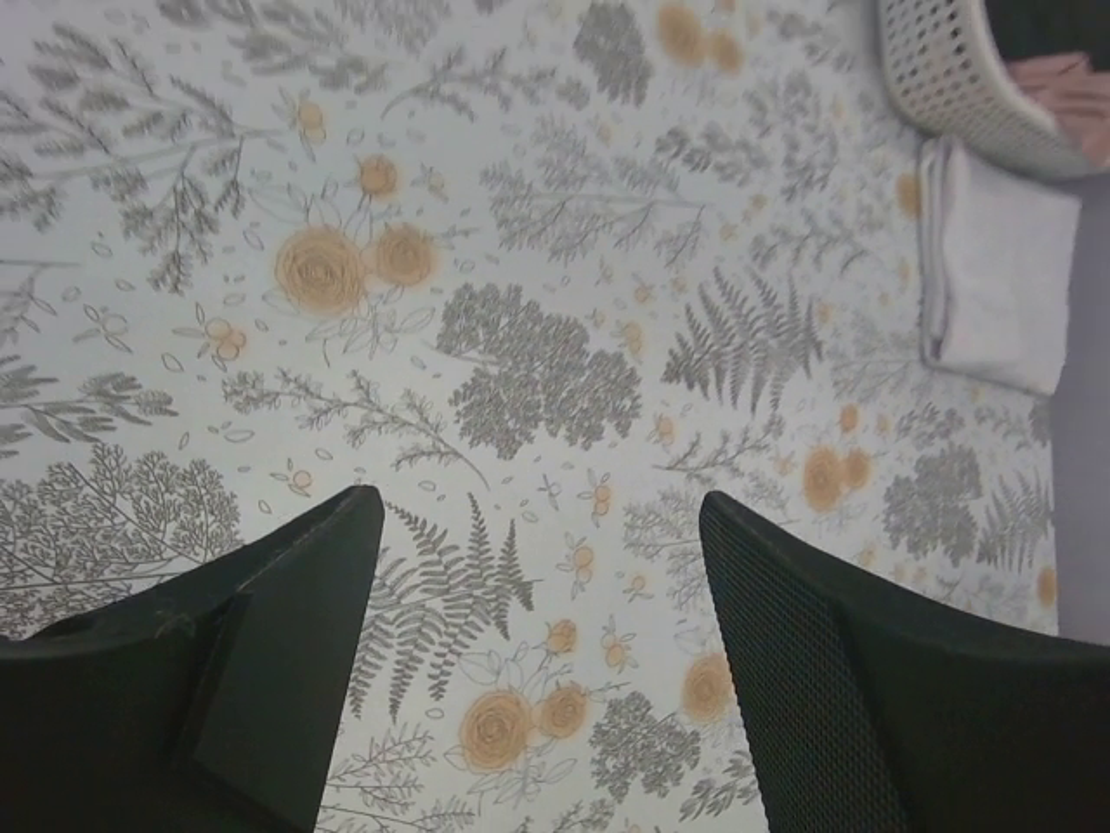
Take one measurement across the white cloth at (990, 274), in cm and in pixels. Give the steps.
Physical span ≈ 19.3 cm
Edges: (981, 378), (1001, 170)
Span in the image = √((1001 − 981)² + (378 − 170)²) = 209 px
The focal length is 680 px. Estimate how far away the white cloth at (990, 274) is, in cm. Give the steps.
Depth = focal length × physical span ÷ span in the image = 680 × 19.3 ÷ 209 = 62.8 cm
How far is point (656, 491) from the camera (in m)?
0.402
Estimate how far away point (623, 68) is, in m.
0.404
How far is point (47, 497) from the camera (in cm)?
24.8
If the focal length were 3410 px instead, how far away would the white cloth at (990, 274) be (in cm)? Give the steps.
Depth = focal length × physical span ÷ span in the image = 3410 × 19.3 ÷ 209 = 314.9 cm
